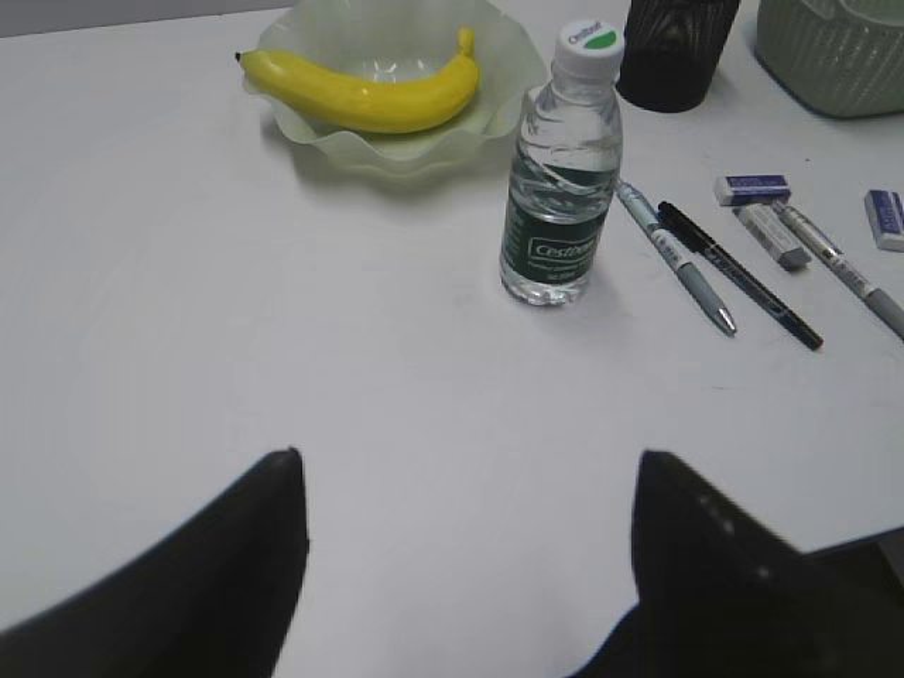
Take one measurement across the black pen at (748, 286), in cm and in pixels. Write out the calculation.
Real size ~ 13.8 cm
Endpoints: (658, 205), (816, 348)
Size in the image = sqrt((816 - 658)**2 + (348 - 205)**2) = 213 px
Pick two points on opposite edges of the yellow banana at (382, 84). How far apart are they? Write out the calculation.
Real size ~ 15.6 cm
Endpoints: (275, 97), (480, 74)
Size in the image = sqrt((480 - 275)**2 + (97 - 74)**2) = 206 px
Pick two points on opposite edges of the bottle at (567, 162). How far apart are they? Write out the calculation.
Real size ~ 5.5 cm
Endpoints: (514, 152), (618, 173)
Size in the image = sqrt((618 - 514)**2 + (173 - 152)**2) = 106 px
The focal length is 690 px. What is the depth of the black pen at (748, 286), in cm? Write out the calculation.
Depth = focal length * real size / size in the image = 690 * 13.8 / 213 = 44.7 cm
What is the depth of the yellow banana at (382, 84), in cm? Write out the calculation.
Depth = focal length * real size / size in the image = 690 * 15.6 / 206 = 52.3 cm
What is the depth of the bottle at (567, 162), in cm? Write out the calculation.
Depth = focal length * real size / size in the image = 690 * 5.5 / 106 = 35.8 cm
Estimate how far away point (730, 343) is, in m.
0.427
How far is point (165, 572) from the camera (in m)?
0.080
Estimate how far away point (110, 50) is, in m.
0.595
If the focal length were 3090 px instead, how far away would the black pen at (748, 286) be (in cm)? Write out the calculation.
Depth = focal length * real size / size in the image = 3090 * 13.8 / 213 = 200.2 cm
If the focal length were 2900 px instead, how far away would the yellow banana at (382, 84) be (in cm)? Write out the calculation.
Depth = focal length * real size / size in the image = 2900 * 15.6 / 206 = 219.6 cm
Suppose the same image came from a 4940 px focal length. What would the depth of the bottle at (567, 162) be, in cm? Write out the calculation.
Depth = focal length * real size / size in the image = 4940 * 5.5 / 106 = 256.3 cm
